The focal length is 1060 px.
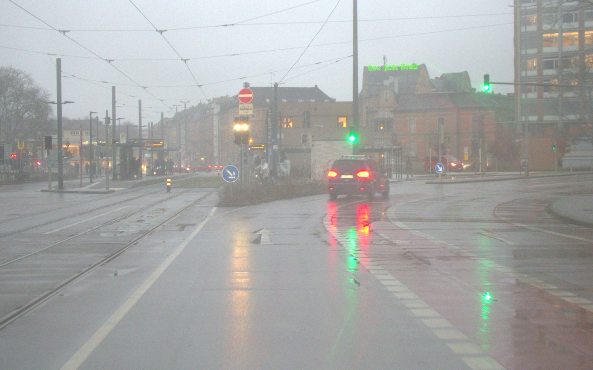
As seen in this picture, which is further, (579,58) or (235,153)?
(235,153)

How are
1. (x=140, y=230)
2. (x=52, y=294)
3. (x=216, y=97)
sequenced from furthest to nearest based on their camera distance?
(x=216, y=97) → (x=140, y=230) → (x=52, y=294)

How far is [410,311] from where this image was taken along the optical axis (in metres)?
11.1

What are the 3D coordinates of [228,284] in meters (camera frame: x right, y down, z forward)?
(-2.29, 3.59, 36.92)

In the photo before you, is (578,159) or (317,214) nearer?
(578,159)

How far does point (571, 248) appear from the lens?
23076 millimetres

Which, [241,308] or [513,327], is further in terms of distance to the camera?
[241,308]

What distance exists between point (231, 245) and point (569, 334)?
91.9 feet

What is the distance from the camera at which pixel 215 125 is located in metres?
37.2

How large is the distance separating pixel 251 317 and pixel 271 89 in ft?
30.9

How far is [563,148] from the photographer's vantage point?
23.2 metres

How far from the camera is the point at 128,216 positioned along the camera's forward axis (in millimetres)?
36710

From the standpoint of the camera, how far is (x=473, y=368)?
7.77 metres

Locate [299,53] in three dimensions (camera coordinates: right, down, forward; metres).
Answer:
(0.18, -4.97, 41.23)

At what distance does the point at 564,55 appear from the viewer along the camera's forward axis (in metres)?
23.0

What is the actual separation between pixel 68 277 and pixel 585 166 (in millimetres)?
12954

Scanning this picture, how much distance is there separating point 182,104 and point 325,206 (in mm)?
6125

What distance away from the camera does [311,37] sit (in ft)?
135

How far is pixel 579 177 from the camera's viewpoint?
76.0 feet

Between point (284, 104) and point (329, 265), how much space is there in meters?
7.44

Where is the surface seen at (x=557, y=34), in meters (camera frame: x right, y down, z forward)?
(5.73, -3.17, 23.02)

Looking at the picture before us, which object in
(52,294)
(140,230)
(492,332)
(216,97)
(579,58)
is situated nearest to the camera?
(492,332)

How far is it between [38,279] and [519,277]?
21.1ft
